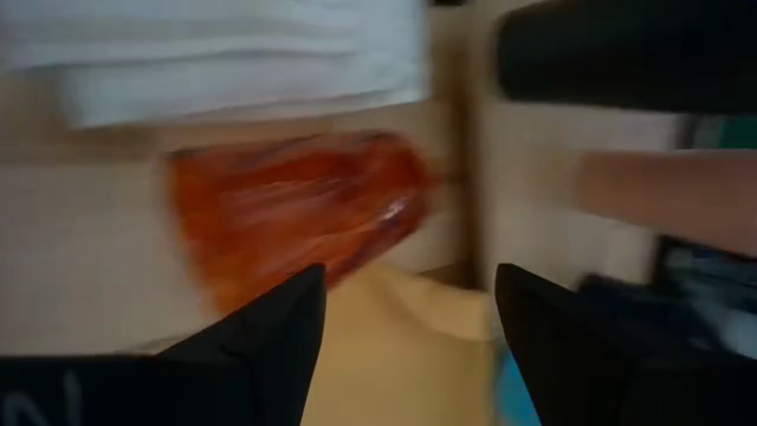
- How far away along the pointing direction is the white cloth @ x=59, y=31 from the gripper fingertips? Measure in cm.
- Projected onto the approach axis, the distance from the fingertips to the white cloth @ x=59, y=31 comes to 7.1 cm.
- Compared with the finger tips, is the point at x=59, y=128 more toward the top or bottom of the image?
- The point at x=59, y=128 is closer to the top edge than the finger tips.
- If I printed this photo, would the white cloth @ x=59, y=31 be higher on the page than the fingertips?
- Yes.
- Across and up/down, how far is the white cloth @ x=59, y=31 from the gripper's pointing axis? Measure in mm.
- The alignment correction needed for the white cloth @ x=59, y=31 in gripper coordinates is 139 mm left and 73 mm up.
